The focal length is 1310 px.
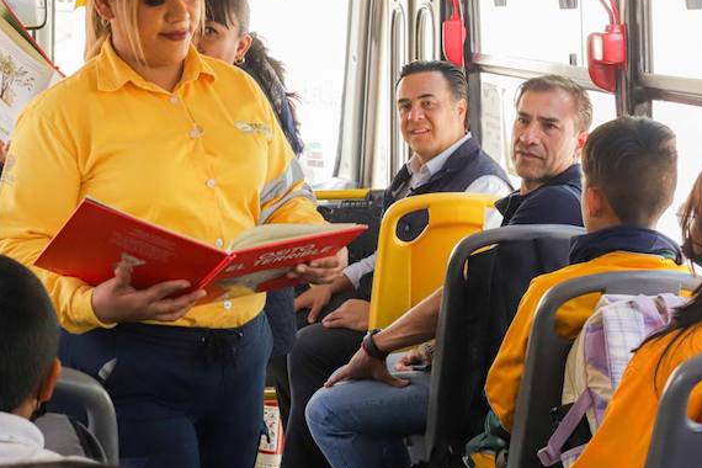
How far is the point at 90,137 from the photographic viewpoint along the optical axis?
2265 mm

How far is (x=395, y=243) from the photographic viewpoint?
3735 millimetres

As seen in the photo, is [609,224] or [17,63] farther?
[17,63]

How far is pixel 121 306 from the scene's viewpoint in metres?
2.14

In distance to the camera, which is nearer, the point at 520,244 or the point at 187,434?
the point at 187,434

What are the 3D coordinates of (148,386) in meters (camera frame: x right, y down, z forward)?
(-0.36, 0.27, 2.30)

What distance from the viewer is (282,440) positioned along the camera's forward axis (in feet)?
15.3

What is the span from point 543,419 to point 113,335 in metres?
0.87

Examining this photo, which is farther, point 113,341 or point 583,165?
point 583,165

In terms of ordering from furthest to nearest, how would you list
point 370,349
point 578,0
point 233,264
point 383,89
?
1. point 383,89
2. point 578,0
3. point 370,349
4. point 233,264

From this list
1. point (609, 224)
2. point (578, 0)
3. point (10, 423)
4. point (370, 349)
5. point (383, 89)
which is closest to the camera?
point (10, 423)

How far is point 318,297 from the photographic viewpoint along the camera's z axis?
457cm

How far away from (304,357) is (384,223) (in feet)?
2.58

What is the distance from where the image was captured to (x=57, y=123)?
225 cm

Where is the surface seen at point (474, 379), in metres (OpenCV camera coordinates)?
(0.31, 0.36, 3.24)

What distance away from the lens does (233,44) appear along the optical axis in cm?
400

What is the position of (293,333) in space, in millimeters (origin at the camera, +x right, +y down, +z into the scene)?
(-125, 215, 2845)

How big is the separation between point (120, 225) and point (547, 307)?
858 mm

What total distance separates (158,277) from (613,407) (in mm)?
769

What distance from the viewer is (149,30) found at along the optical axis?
2.31 m

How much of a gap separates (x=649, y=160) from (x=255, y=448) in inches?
38.9

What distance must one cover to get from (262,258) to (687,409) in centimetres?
71

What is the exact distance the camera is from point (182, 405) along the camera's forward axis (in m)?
2.35
